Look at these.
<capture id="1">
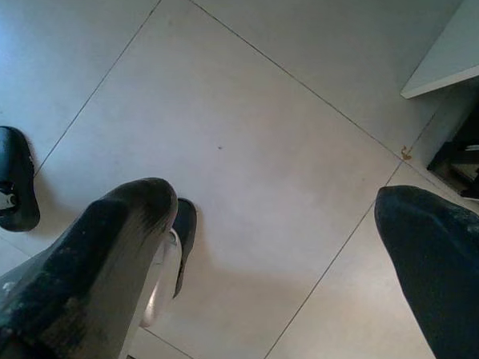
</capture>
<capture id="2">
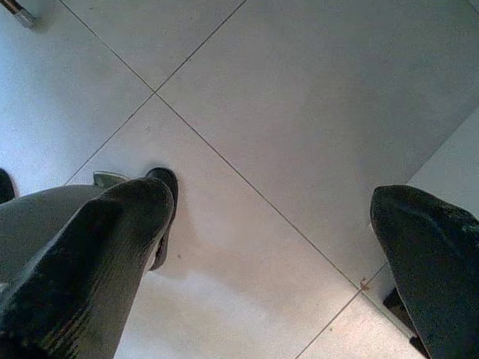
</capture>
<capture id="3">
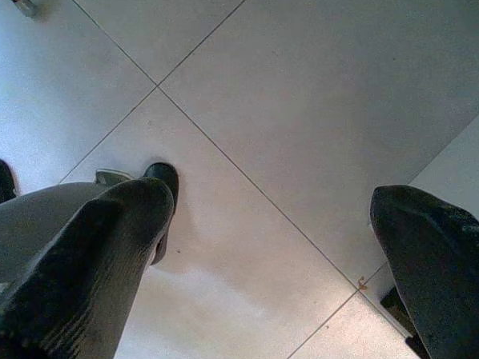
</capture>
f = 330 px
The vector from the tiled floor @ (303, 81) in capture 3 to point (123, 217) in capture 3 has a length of 0.58m.
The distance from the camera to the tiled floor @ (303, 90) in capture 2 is 0.61m.
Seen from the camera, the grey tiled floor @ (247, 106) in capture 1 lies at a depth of 0.62m.
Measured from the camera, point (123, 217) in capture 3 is 0.07m away.
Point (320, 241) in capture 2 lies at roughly 0.64m from the camera.
